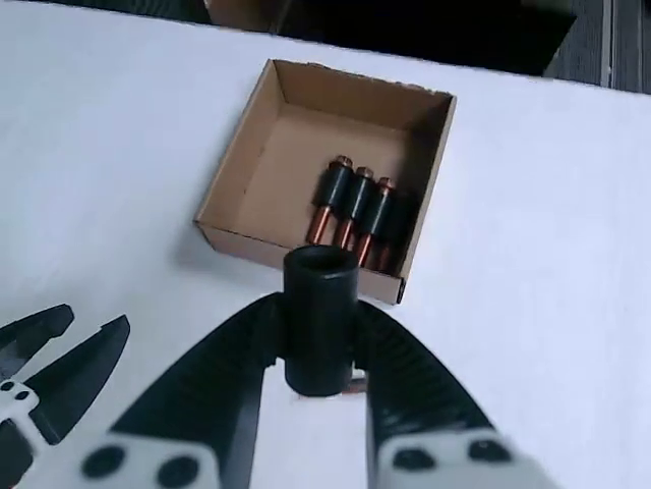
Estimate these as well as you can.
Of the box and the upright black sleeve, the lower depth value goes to the upright black sleeve.
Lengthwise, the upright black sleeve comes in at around 1.7 inches.
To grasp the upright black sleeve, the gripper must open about 0.8 inches.
